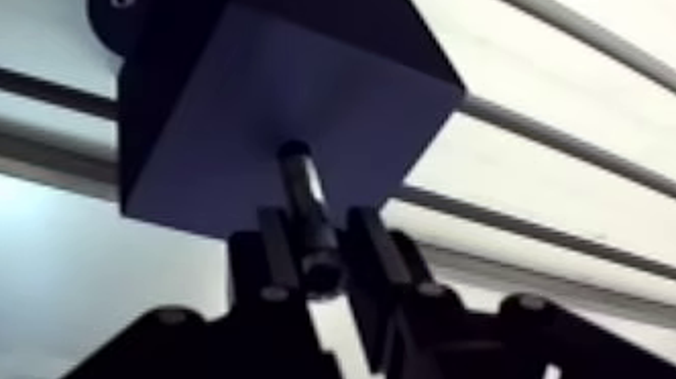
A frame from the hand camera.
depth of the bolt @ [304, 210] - 18.3 cm.
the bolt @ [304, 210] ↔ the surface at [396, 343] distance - 5.1 cm.
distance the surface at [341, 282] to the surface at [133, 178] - 7.6 cm.
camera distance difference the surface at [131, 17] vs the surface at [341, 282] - 6.7 cm.
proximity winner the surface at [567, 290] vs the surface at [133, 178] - The surface at [133, 178].
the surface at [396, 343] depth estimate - 14.2 cm.
